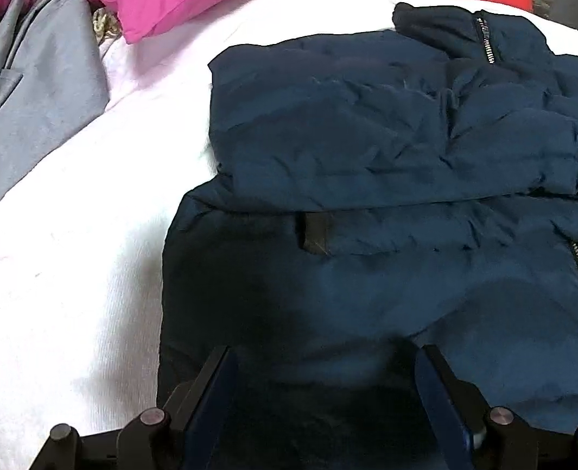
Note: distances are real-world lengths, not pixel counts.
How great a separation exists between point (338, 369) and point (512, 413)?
7.8 centimetres

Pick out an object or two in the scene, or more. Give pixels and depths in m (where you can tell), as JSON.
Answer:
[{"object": "folded grey garment", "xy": [31, 98]}, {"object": "navy quilted jacket", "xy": [432, 229], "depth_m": 0.163}, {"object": "white bedspread", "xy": [52, 299], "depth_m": 0.201}]

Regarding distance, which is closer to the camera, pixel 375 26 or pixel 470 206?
pixel 470 206

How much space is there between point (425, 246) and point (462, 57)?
0.732ft

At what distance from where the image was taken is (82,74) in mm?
362

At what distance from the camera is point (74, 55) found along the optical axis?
0.356m

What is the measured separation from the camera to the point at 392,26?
0.391m

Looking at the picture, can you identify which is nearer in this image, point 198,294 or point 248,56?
point 198,294

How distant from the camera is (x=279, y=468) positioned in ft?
0.360

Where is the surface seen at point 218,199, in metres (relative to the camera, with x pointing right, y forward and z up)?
(-0.042, 0.192, 0.021)

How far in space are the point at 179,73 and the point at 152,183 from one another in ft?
0.805

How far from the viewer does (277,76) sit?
0.208 m

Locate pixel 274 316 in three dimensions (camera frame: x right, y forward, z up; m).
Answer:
(-0.007, 0.148, -0.037)

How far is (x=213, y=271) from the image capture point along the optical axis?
0.168 meters

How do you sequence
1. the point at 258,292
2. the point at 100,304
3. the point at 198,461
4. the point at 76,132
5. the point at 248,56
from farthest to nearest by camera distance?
the point at 76,132, the point at 248,56, the point at 100,304, the point at 258,292, the point at 198,461

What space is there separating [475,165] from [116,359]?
0.748 ft

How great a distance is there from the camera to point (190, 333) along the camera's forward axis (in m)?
0.153

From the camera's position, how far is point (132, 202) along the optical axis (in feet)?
0.749
